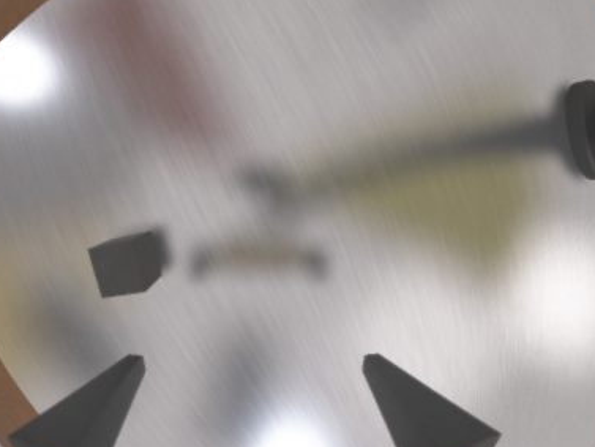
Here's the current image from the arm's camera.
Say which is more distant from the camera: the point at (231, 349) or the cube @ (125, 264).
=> point at (231, 349)
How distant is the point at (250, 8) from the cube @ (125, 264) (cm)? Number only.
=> 15.5
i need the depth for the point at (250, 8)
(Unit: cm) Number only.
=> 14.2
